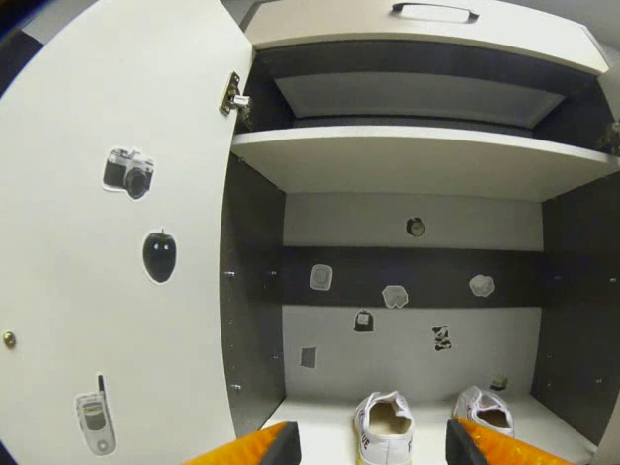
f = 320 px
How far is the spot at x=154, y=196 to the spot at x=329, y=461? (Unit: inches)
15.4 inches
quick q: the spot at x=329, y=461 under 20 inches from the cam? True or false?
True
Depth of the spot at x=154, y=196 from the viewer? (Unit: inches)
8.5 inches
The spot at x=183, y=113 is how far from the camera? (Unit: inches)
9.5 inches
